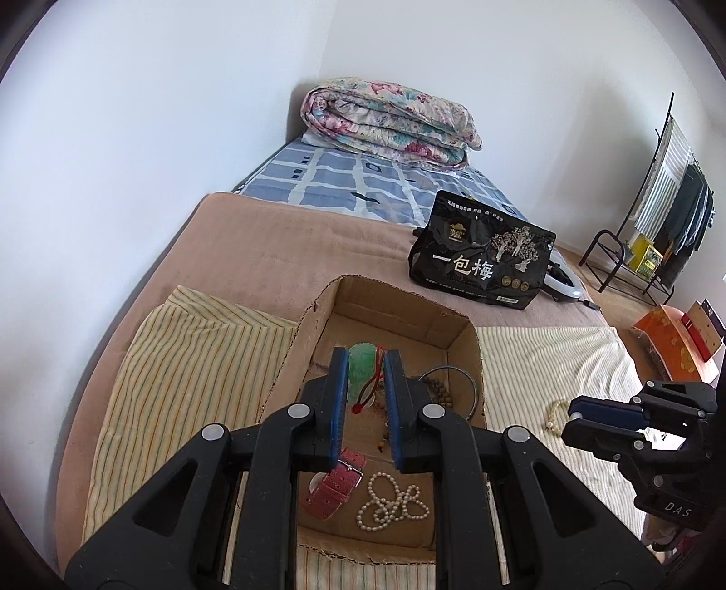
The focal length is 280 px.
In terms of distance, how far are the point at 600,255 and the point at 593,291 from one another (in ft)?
2.148

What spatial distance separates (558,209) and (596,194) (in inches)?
16.11

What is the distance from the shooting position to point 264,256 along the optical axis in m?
0.394

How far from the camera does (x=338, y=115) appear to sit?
0.917 metres

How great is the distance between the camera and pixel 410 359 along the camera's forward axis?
31.1 centimetres

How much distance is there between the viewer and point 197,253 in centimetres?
35.9

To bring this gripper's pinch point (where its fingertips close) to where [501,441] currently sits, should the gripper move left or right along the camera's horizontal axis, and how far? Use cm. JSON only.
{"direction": "right", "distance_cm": 4.0}

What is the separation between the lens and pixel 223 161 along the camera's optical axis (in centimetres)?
49.7

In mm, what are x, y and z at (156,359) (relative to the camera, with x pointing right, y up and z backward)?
(-214, -75, -223)

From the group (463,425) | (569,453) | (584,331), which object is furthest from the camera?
(584,331)

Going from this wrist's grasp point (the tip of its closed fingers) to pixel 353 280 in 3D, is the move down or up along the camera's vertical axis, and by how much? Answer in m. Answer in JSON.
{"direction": "up", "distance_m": 0.041}

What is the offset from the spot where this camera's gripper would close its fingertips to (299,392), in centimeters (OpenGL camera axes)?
(-6.2, -6.7, -11.9)

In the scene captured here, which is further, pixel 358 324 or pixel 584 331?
pixel 584 331

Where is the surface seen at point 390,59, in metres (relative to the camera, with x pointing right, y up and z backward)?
(0.140, 1.194, -1.110)

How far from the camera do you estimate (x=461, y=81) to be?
1.172m

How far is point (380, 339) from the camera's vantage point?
12.73 inches

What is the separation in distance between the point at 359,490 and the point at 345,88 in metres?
1.097

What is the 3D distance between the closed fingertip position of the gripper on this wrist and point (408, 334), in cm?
21.1

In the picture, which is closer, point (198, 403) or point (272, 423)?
point (272, 423)

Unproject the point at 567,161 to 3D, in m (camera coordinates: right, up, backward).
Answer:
(1.403, 0.859, -1.401)

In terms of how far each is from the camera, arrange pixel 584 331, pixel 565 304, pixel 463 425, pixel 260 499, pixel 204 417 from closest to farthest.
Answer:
pixel 260 499, pixel 463 425, pixel 204 417, pixel 584 331, pixel 565 304

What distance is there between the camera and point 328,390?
0.088 meters

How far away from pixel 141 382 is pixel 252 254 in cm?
24.4

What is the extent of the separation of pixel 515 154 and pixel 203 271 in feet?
5.873

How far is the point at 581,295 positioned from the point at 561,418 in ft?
1.281

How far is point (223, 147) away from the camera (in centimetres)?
47.4

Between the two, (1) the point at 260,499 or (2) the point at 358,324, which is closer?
(1) the point at 260,499
